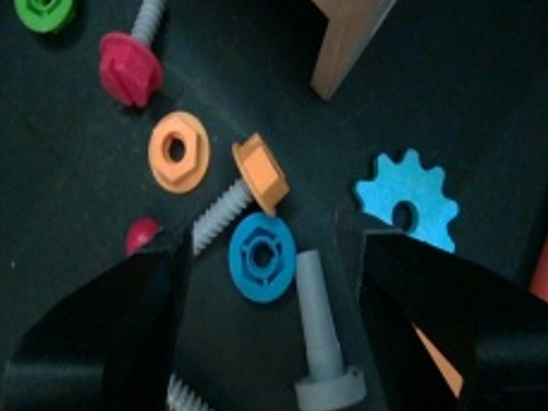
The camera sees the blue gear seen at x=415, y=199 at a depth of 7 in.
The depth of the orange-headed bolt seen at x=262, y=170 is 6 in.
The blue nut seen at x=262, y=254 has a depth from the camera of 7 in.
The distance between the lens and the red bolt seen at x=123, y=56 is 6 in.
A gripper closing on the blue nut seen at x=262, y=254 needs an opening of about 1 in.
